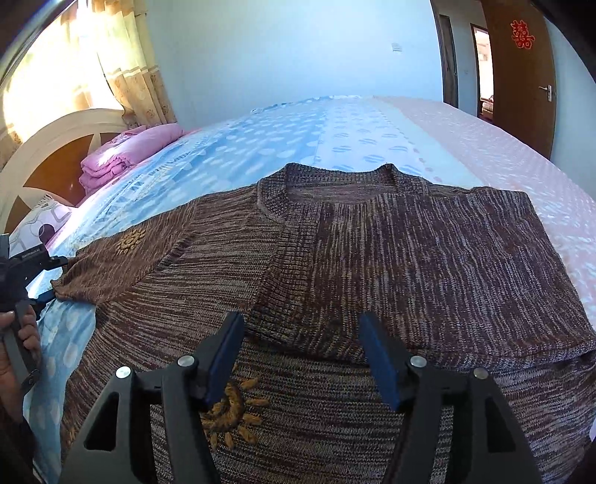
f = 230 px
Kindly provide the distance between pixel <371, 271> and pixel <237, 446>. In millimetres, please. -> 125
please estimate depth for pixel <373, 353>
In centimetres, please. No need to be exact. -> 9
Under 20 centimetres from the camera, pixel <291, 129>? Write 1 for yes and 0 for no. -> 0
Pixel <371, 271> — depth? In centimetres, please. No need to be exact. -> 14
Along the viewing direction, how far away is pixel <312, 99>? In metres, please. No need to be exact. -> 1.05
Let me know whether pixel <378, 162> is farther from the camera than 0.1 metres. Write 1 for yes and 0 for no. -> 1
